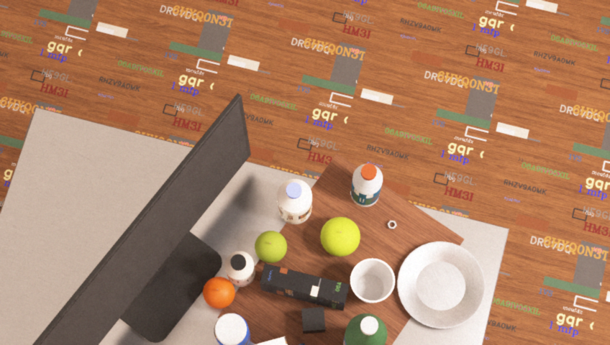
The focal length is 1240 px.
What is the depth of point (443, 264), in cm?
246.1
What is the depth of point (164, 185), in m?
2.048
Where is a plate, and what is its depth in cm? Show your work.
Position in the image: (441, 284)
Edge pixels: (398, 284), (485, 284)
Size in the image = 485 - 398 = 87 px
Physical size: about 17.1 cm
Distance = focal length * physical size / size in the image = 1240 * 17.1 / 87 = 243.7 cm
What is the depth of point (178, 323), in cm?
243.6
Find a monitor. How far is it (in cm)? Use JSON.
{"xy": [158, 248], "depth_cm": 227.0}
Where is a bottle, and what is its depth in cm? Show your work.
Position in the image: (366, 185)
Edge pixels: (351, 183), (381, 187)
Size in the image = sqrt((381 - 351)^2 + (187 - 183)^2) = 30 px
Physical size: about 5.7 cm
Distance = focal length * physical size / size in the image = 1240 * 5.7 / 30 = 235.6 cm
